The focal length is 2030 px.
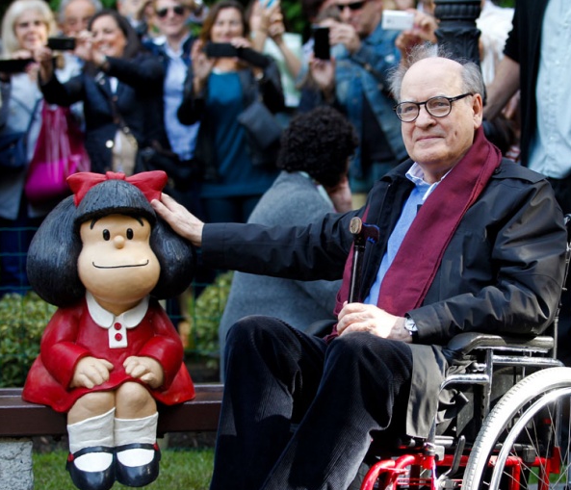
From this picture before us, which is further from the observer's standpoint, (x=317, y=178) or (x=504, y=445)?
(x=317, y=178)

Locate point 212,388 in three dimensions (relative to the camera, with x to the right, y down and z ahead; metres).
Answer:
(-0.30, 0.59, 8.36)

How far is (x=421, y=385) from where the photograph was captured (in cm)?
626

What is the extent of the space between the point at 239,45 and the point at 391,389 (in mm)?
6897

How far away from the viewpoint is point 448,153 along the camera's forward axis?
7.26m

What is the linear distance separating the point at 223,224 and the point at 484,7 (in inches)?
216

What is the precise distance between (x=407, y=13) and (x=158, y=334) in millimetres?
4639

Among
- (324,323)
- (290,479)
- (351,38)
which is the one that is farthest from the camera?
(351,38)

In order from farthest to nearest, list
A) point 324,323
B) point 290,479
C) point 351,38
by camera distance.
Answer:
point 351,38 → point 324,323 → point 290,479

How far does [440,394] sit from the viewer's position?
6.45 m

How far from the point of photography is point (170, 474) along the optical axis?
982cm

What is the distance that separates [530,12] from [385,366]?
3.67 meters

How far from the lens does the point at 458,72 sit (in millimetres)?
7308

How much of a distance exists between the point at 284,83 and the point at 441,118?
6.49 m

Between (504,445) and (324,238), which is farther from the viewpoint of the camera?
(324,238)

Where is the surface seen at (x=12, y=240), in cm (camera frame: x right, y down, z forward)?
(-167, -3, 1238)

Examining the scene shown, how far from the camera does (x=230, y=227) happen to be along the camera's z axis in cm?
798

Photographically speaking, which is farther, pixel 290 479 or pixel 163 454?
pixel 163 454

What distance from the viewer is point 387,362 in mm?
6272

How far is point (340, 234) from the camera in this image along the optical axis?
7.87 meters

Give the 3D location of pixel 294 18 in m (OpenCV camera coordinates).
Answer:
(0.10, -2.69, 24.17)

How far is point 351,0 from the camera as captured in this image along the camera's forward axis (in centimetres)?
1273

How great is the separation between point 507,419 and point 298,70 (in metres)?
7.51
